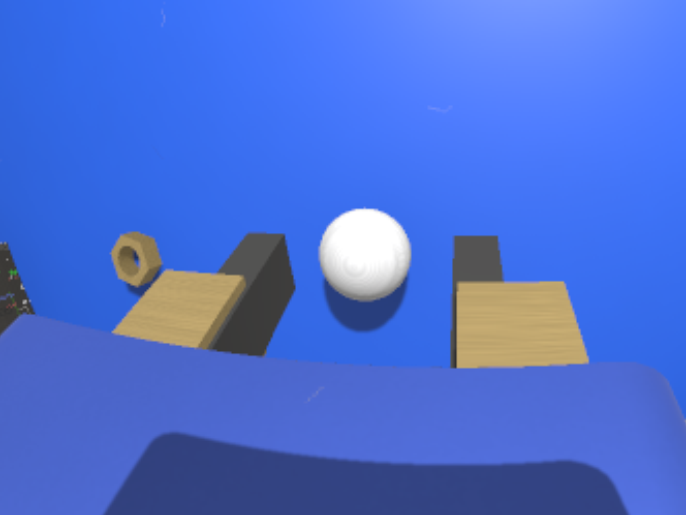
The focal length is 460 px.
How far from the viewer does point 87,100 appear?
249 mm

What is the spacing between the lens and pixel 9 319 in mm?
277

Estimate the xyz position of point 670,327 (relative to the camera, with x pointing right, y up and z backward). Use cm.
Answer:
(16.2, -4.2, -19.1)

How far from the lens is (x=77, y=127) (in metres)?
0.26

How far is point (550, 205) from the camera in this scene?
19.4 cm

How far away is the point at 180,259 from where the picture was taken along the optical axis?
0.25 meters

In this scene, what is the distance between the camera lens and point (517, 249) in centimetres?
20.2

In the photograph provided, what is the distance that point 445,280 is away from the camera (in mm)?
214

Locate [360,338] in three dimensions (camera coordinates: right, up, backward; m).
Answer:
(0.008, -0.041, -0.232)

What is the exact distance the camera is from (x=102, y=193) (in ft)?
0.85
